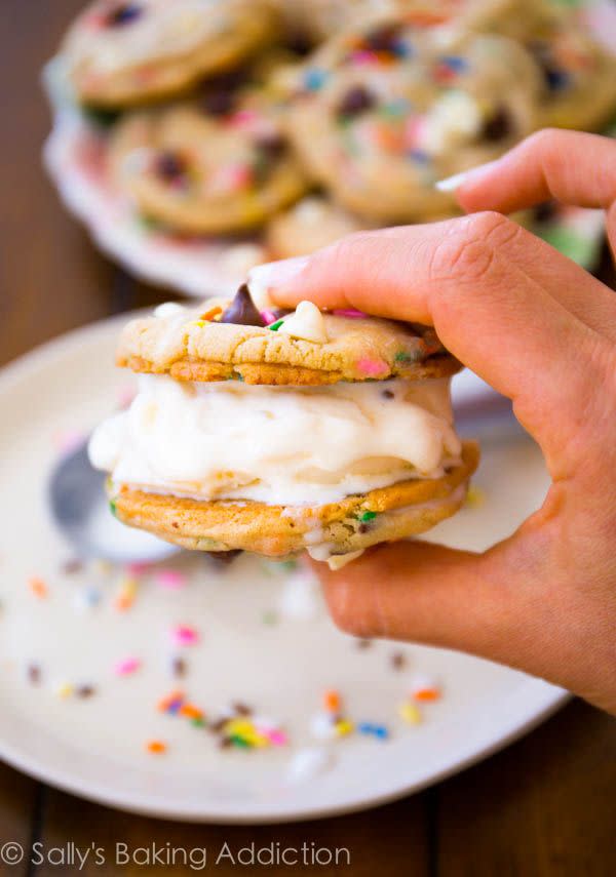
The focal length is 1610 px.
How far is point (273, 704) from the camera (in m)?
0.372
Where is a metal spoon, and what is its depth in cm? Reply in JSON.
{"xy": [97, 516], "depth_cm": 41.8}
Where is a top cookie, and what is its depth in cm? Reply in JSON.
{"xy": [280, 345], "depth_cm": 29.7}
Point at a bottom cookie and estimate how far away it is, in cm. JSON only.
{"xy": [301, 519], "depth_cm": 30.6}
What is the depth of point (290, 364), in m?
0.298
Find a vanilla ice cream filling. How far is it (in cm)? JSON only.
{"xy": [277, 439], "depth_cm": 30.9}
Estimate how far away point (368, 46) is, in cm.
54.6
